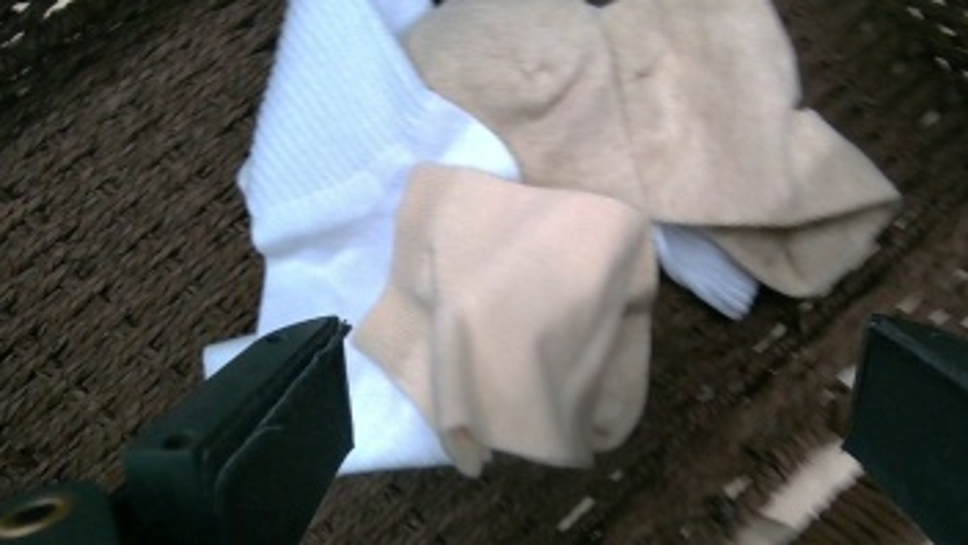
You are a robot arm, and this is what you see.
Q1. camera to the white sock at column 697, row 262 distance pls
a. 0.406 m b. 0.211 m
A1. b. 0.211 m

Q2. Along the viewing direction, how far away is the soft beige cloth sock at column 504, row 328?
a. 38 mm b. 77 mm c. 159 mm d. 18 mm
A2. c. 159 mm

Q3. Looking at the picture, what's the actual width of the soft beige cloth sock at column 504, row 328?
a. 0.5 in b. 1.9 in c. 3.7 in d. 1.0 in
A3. c. 3.7 in

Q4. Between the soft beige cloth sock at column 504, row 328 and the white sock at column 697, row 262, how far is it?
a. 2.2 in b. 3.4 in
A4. b. 3.4 in

